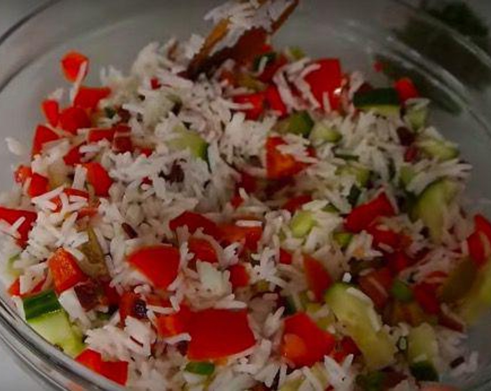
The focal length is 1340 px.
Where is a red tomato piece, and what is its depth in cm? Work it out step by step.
Position in the image: (219, 334)
Endpoints: (189, 341), (249, 327)
Size in pixels = √((249 - 189)² + (341 - 327)²) = 62 px
Physical size ≈ 1.9 cm
Depth = focal length × physical size / size in pixels = 1340 × 1.9 / 62 = 41.1 cm
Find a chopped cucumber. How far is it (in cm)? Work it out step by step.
Position in the image: (361, 325)
Endpoints: (333, 285), (388, 364)
Size in pixels = √((388 - 333)² + (364 - 285)²) = 96 px
Physical size ≈ 3.1 cm
Depth = focal length × physical size / size in pixels = 1340 × 3.1 / 96 = 43.3 cm
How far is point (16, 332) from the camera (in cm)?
39.4
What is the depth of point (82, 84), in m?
0.498
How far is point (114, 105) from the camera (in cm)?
48.2
